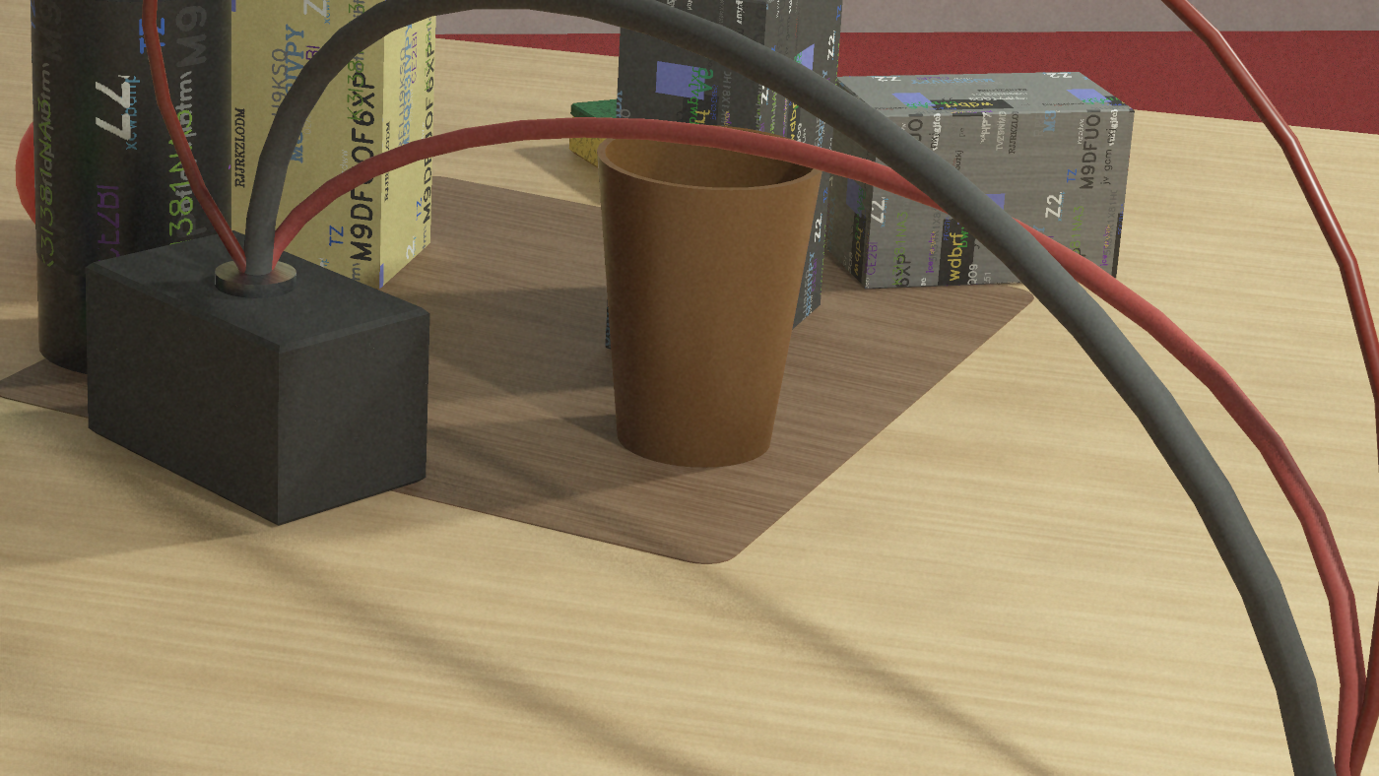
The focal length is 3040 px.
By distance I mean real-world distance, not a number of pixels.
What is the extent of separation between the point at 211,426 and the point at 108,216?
0.130 meters

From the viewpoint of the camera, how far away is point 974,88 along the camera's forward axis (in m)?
1.354

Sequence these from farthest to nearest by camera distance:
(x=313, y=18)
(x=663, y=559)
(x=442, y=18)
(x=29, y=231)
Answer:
(x=442, y=18), (x=29, y=231), (x=313, y=18), (x=663, y=559)

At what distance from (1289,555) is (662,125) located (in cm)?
28.0

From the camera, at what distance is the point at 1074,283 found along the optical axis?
31.21 inches

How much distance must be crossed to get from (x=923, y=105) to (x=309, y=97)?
351mm

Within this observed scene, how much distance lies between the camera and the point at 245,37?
1.272 metres

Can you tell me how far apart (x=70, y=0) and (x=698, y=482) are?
296mm

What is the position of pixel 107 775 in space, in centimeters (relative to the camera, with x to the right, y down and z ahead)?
(-17.0, 11.3, 88.7)

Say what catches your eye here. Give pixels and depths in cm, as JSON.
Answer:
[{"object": "cup", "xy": [700, 293], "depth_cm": 109.8}]

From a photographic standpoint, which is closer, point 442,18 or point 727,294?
point 727,294

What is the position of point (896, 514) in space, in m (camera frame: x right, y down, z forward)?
(0.075, 0.046, 1.100)

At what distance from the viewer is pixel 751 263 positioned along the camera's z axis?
109.6 cm

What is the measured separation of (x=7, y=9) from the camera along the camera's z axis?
67.29 inches

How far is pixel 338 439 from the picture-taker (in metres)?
1.066

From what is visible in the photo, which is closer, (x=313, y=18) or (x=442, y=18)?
(x=313, y=18)

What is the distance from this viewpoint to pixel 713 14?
118.0 centimetres

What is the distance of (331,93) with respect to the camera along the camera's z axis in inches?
50.03
